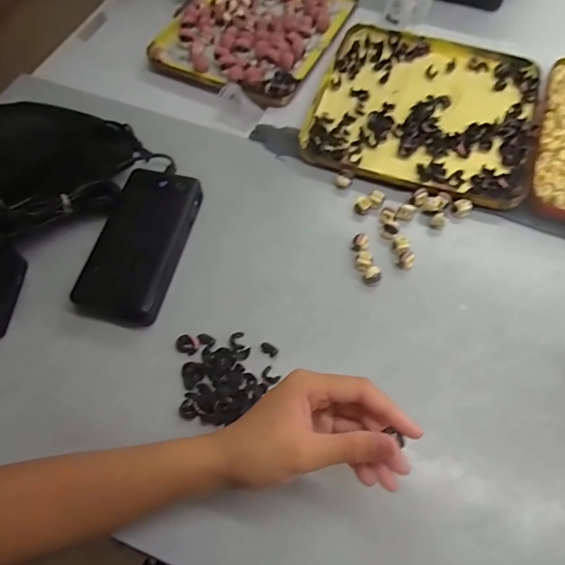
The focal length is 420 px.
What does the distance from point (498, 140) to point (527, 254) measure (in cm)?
14.1

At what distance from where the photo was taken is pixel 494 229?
1.424 ft

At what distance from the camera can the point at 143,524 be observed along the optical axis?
0.909 ft

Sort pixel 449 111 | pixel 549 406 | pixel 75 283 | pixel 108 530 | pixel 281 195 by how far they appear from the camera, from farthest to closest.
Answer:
pixel 449 111
pixel 281 195
pixel 75 283
pixel 549 406
pixel 108 530

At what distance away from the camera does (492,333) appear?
36.7cm

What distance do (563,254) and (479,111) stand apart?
198 mm

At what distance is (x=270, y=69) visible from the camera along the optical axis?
537 millimetres

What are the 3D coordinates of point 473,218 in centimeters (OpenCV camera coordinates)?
(19.7, -6.4, 44.1)

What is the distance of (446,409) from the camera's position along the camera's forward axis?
0.335 meters

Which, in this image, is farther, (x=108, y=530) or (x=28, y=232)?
(x=28, y=232)

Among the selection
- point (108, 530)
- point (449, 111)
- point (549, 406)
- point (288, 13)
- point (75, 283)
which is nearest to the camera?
point (108, 530)

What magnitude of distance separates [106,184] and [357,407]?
0.324 metres

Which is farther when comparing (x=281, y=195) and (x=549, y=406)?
(x=281, y=195)

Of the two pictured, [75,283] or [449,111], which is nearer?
[75,283]

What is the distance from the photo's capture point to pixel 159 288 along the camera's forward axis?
38.1 centimetres

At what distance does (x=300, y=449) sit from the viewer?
244 mm

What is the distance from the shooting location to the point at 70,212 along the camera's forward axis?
1.332 ft

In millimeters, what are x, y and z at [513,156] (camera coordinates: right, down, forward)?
(246, -132, 463)

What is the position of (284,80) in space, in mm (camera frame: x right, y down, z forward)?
(2, -231, 511)

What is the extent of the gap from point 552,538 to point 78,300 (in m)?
0.418

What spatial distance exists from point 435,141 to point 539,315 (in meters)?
0.220

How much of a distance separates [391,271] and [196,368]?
20.3cm

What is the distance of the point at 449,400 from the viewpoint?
1.111 ft
